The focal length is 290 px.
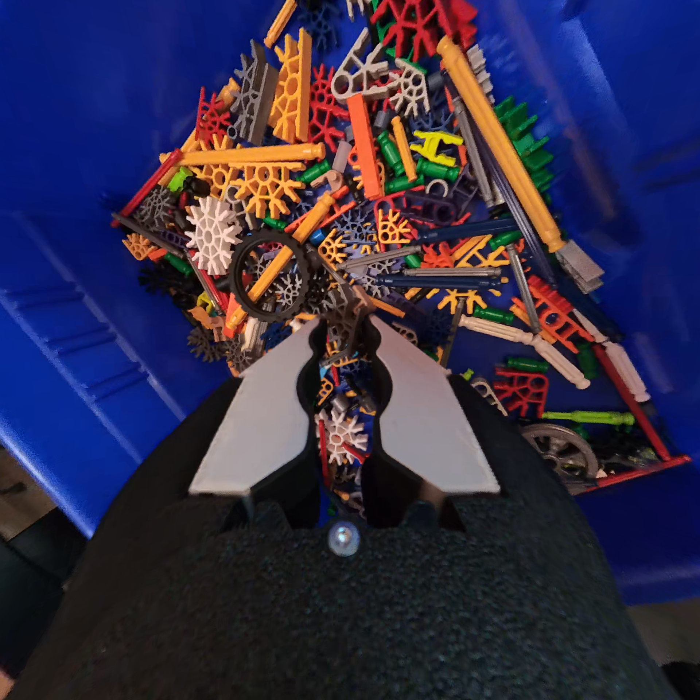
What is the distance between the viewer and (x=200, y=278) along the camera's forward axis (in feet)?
0.549

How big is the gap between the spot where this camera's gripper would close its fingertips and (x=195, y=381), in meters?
0.092

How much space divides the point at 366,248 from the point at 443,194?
0.040 metres

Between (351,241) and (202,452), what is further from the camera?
(351,241)

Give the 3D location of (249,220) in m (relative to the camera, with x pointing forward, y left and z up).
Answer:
(0.151, 0.052, 0.067)

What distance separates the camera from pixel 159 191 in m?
0.155

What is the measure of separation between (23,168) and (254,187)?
0.292 feet

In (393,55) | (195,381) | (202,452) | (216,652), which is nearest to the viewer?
(216,652)

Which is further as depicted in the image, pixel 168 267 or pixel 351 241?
pixel 168 267

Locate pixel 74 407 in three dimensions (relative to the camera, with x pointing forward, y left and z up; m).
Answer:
(0.118, 0.111, -0.023)

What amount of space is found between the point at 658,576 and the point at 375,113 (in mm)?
216

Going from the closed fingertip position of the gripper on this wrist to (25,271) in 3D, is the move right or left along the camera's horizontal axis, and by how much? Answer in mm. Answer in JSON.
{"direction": "left", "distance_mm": 139}

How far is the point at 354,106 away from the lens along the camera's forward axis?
4.67 inches

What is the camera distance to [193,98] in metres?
0.133

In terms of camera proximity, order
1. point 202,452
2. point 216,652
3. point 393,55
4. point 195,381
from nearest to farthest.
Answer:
point 216,652 → point 202,452 → point 393,55 → point 195,381

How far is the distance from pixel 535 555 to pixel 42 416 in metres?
0.159

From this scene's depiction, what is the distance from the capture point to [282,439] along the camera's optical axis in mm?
74

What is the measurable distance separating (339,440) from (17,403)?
0.141 metres

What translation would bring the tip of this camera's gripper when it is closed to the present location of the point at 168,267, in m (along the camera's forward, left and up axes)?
(0.019, 0.106, 0.033)

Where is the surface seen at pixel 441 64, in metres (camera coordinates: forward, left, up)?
(0.112, -0.035, 0.109)

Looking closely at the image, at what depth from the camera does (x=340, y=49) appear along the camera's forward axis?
4.90 inches

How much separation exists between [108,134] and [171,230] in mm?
45

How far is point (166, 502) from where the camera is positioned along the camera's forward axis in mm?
60

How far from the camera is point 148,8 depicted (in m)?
0.098

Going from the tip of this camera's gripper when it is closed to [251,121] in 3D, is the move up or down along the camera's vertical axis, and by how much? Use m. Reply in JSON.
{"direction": "up", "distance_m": 0.087}

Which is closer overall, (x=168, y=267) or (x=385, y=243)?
(x=385, y=243)

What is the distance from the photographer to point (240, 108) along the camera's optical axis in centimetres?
13.4
